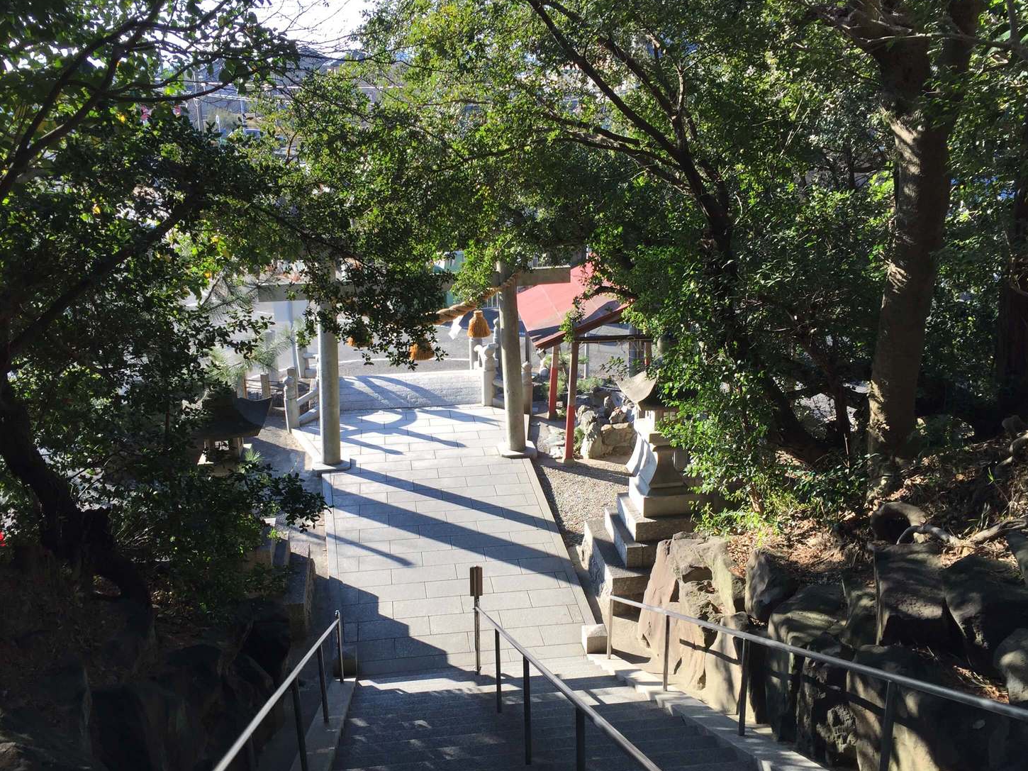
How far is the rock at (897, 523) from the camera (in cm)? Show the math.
Endpoints: (869, 521), (928, 521)
Actual size ≈ 39.9 cm
Size in pixels = 928 - 869 = 59 px
Focal length ≈ 840 px
Distance from the camera = focal length × actual size / size in pixels = 840 × 39.9 / 59 = 568.1 cm
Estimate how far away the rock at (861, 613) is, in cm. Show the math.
Endpoints: (859, 578), (858, 648)
Actual size ≈ 39.9 cm
Size in pixels = √((859 - 858)² + (648 - 578)²) = 70 px
Distance from the camera = focal length × actual size / size in pixels = 840 × 39.9 / 70 = 478.8 cm
